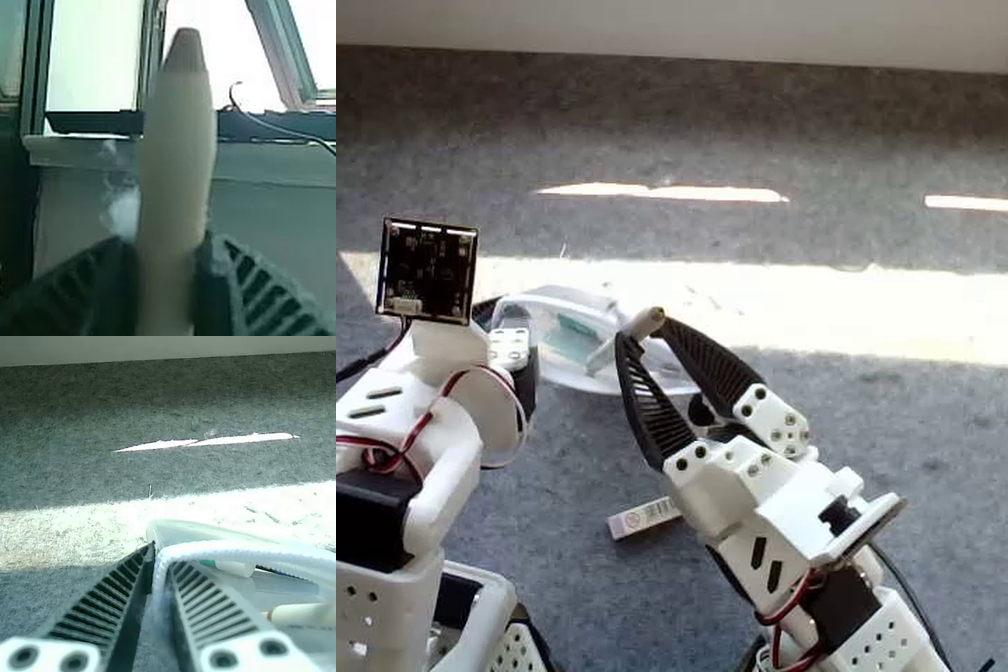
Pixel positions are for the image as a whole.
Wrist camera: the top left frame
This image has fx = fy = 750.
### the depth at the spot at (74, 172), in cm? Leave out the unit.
77.6

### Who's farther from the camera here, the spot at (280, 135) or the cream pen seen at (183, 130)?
spot at (280, 135)

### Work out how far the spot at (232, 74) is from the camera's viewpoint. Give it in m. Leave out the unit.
1.055

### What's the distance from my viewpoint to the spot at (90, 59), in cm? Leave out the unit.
86.2

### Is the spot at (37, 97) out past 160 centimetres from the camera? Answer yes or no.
No.

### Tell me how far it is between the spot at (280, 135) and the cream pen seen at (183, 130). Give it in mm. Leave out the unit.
445

